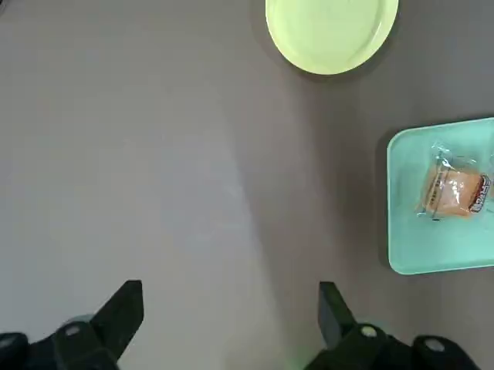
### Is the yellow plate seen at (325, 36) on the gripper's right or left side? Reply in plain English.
Compared with the jaws, the yellow plate seen at (325, 36) is off to the right.

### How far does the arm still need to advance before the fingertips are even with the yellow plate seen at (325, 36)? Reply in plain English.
The axial distance from the jaws to the yellow plate seen at (325, 36) is 32.4 cm.

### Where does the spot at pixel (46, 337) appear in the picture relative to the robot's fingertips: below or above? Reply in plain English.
In the picture, the spot at pixel (46, 337) is below the robot's fingertips.

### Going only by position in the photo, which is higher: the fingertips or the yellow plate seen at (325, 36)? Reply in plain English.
The yellow plate seen at (325, 36) is higher in the photo.

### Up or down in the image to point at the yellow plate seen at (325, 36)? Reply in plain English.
To point straight at the yellow plate seen at (325, 36), the robot's hand shifts in its camera picture up.

